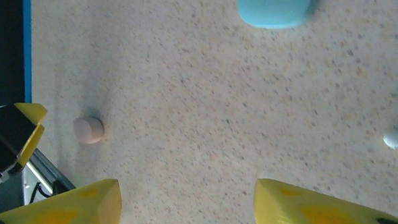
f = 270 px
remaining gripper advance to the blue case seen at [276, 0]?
0.142 m

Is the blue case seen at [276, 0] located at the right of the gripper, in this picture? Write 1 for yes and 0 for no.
1

